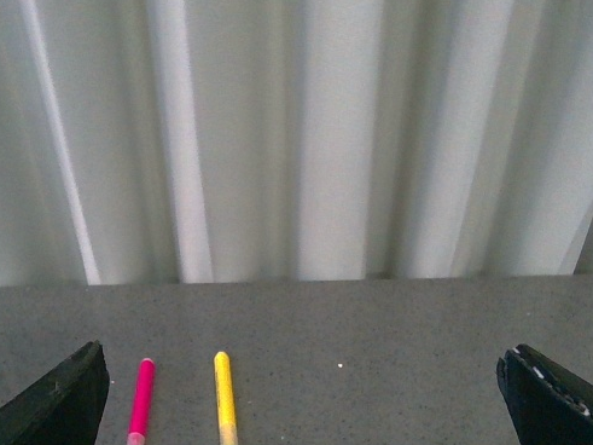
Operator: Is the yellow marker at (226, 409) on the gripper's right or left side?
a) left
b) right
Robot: a
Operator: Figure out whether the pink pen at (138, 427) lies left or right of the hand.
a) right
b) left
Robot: b
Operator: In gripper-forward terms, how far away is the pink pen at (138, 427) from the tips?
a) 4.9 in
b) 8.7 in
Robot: b
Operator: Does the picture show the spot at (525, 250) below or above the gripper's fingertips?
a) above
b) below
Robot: a
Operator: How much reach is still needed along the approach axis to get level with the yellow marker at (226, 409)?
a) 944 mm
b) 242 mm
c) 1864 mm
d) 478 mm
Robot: b
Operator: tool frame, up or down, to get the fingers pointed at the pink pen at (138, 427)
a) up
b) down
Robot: b
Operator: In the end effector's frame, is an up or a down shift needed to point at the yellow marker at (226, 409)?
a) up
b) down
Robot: b
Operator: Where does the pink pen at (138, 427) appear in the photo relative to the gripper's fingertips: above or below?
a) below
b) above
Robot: a
